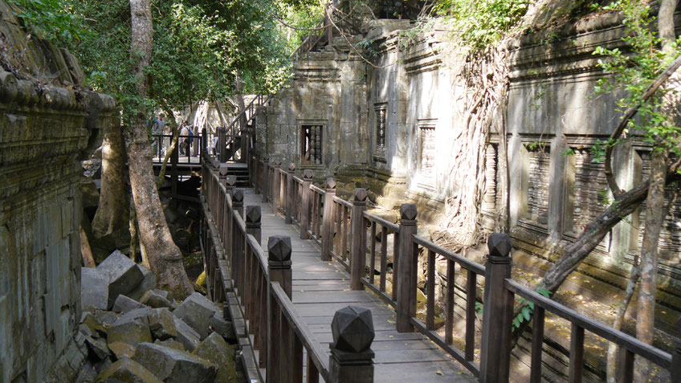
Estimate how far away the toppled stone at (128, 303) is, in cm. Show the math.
Edge pixels: (116, 297), (144, 307)
Actual size ≈ 37.3 cm
Size in the image = √((144 − 116)² + (307 − 297)²) = 30 px
Focal length ≈ 590 px
Distance = focal length × actual size ÷ size in the image = 590 × 37.3 ÷ 30 = 733.6 cm
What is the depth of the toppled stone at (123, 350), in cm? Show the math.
Edge pixels: (108, 349), (135, 347)
Actual size ≈ 25.4 cm
Size in the image = √((135 − 108)² + (349 − 347)²) = 27 px
Distance = focal length × actual size ÷ size in the image = 590 × 25.4 ÷ 27 = 555.0 cm
